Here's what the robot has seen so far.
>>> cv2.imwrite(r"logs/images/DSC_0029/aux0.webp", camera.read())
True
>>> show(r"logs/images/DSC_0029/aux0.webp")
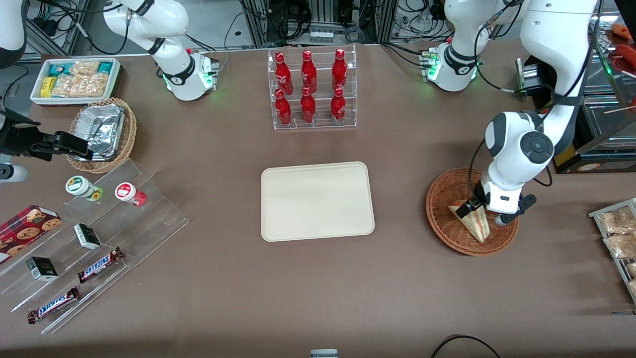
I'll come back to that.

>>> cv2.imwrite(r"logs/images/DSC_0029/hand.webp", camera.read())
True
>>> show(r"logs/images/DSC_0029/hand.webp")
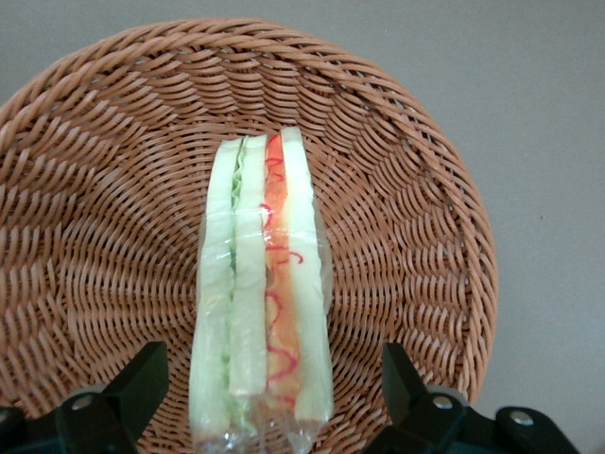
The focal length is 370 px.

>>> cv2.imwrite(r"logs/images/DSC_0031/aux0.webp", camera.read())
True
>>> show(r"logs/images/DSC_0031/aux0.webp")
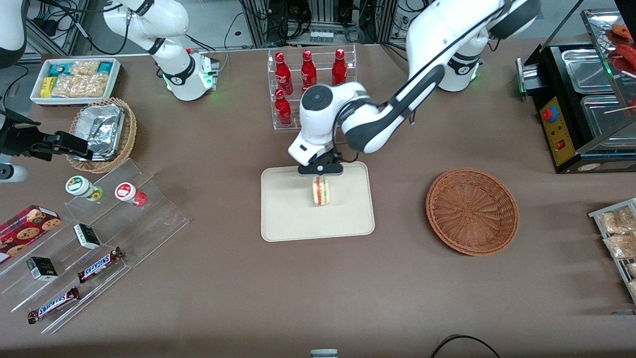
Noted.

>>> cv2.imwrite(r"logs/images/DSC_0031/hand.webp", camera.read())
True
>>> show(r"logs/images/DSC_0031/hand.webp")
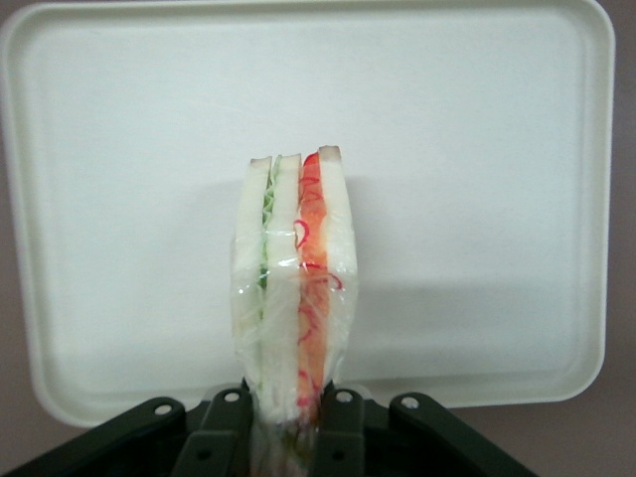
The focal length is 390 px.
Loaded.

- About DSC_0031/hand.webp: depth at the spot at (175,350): 261 millimetres
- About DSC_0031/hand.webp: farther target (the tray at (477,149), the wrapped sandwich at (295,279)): the tray
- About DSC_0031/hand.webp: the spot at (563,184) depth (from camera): 260 millimetres
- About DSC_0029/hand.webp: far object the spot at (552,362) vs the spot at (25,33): the spot at (552,362)
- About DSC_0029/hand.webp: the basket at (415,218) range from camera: 219 millimetres
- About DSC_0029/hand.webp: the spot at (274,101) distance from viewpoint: 210 millimetres
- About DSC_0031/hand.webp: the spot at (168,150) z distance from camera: 250 millimetres
